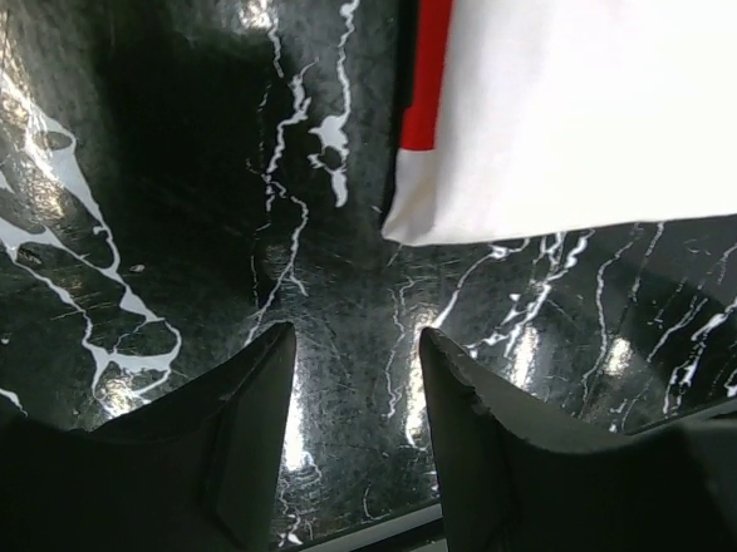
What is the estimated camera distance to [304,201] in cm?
13.9

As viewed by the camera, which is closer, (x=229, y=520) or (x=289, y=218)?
(x=229, y=520)

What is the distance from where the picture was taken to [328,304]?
162 millimetres

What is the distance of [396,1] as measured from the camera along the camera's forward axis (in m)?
0.120

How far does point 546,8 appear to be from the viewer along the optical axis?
0.346 feet

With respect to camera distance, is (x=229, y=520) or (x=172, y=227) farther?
(x=172, y=227)

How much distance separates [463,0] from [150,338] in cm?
12.2

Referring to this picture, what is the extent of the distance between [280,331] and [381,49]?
8.0 cm

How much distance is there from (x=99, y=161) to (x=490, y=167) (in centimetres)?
9.4

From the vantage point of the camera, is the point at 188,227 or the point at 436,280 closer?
the point at 188,227

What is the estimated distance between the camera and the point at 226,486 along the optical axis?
0.258 ft

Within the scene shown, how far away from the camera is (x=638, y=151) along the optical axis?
0.139 m

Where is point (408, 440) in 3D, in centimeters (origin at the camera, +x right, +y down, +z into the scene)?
(1.8, 7.4, 22.0)

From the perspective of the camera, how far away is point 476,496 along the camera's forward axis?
8.4cm

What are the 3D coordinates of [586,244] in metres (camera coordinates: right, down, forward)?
(0.086, -0.013, 0.194)

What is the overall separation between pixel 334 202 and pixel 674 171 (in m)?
0.106

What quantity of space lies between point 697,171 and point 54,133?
0.181 meters

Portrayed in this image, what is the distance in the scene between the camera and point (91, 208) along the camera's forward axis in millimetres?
119

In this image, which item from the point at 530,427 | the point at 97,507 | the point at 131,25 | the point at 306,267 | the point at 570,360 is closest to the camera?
the point at 97,507

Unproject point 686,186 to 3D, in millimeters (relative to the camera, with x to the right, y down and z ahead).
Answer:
(103, -29, 158)

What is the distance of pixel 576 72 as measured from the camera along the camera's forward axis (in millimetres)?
116

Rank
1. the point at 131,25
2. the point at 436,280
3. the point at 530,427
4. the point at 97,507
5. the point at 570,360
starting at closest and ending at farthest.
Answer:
the point at 97,507, the point at 530,427, the point at 131,25, the point at 436,280, the point at 570,360

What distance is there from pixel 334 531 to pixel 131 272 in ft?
0.564
